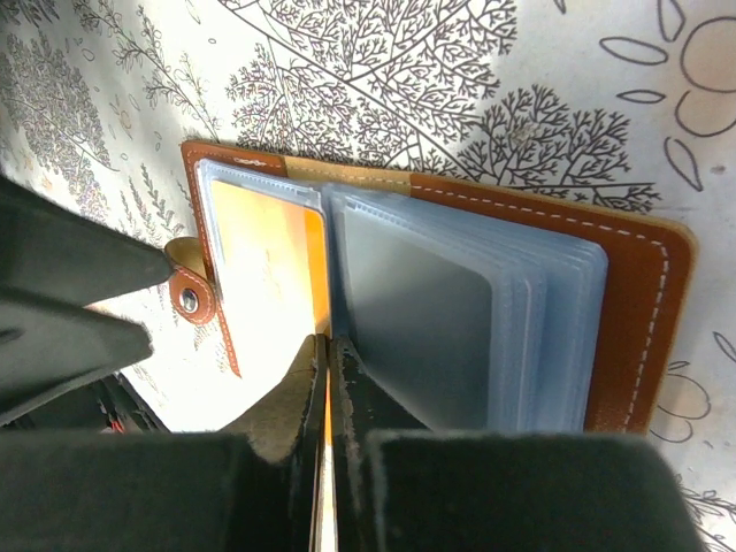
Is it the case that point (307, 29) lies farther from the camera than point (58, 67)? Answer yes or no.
no
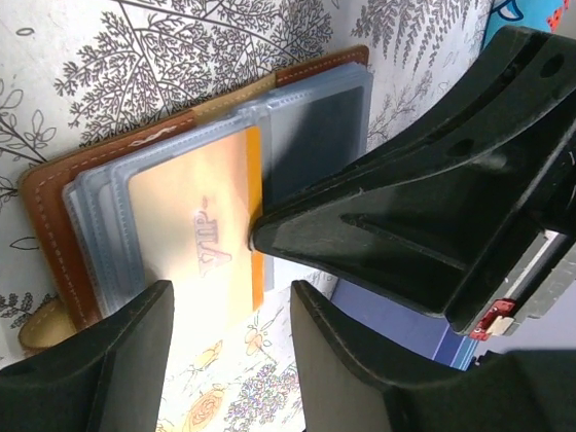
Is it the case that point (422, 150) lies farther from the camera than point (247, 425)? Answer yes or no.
no
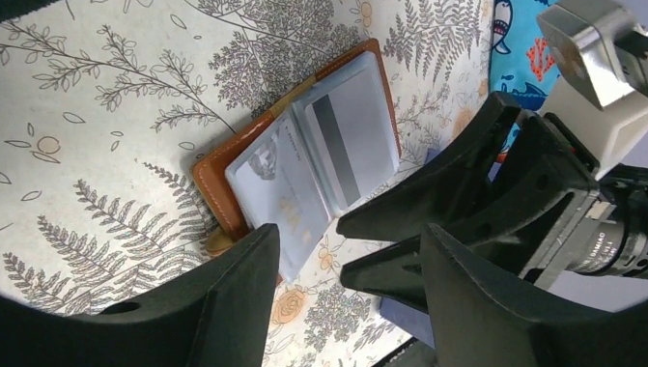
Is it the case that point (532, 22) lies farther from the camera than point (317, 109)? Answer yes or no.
yes
